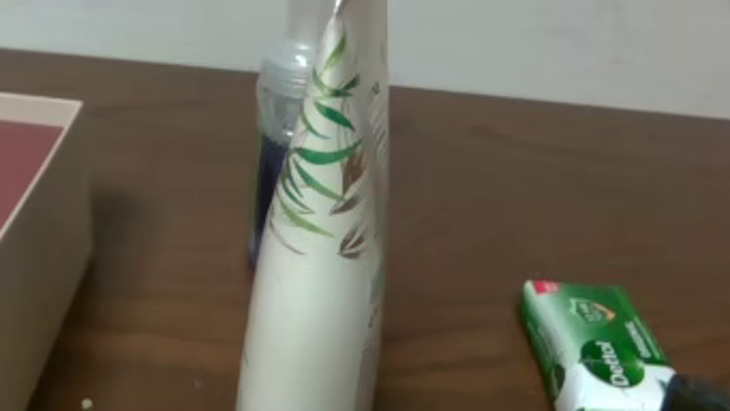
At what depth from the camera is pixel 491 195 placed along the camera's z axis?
1.615 ft

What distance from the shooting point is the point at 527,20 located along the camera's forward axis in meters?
0.60

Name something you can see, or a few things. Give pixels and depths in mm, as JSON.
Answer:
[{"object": "white tube", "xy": [313, 240], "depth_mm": 201}]

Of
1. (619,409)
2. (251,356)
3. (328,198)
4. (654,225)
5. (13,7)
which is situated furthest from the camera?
(13,7)

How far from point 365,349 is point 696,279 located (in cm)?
30.1

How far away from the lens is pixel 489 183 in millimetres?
506

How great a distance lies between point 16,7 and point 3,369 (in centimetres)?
41.8

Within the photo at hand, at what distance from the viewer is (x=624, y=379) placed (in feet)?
1.04

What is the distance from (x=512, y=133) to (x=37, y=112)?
381 mm

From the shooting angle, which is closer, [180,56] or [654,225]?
[654,225]

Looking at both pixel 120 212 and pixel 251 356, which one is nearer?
pixel 251 356

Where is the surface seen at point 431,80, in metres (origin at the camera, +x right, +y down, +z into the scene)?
(0.058, -0.112, 0.623)

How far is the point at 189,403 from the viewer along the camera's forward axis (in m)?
0.31

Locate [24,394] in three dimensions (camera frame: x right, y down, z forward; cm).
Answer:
(-13.9, 7.8, 27.6)

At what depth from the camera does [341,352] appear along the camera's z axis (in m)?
0.22

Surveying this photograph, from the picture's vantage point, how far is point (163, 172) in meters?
0.46

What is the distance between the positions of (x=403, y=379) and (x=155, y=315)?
0.13m

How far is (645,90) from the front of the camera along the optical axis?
644 mm
